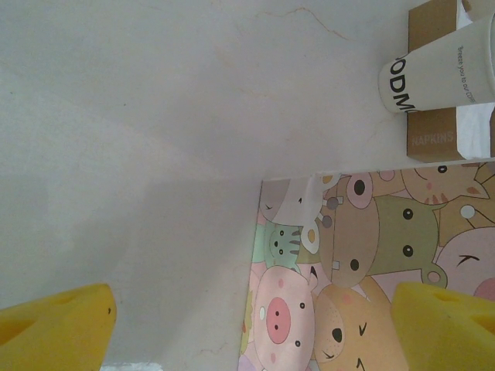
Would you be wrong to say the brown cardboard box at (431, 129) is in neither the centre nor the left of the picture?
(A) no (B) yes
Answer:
(A) no
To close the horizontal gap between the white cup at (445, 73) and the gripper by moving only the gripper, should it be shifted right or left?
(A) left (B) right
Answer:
(B) right
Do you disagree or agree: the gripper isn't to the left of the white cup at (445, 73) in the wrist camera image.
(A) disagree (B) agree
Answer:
(A) disagree
